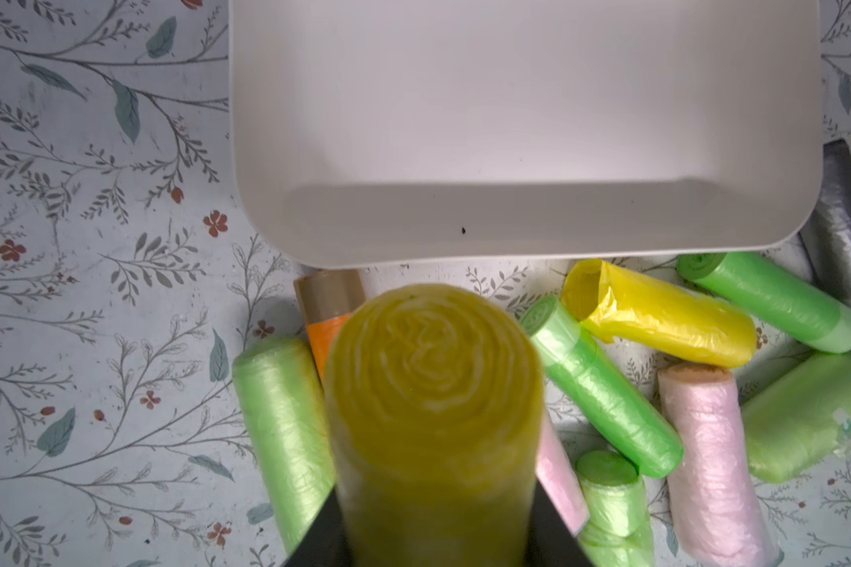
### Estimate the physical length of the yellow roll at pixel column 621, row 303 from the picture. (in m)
Roughly 0.144 metres

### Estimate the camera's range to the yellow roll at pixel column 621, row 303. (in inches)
Roughly 9.1 inches

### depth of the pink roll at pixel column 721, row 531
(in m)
Roughly 0.243 metres

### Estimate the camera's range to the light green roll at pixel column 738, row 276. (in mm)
Roughly 255 millimetres

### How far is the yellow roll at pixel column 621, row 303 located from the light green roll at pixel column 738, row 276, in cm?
Roughly 10.8 centimetres

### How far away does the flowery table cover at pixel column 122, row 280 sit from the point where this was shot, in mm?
Roughly 230 millimetres

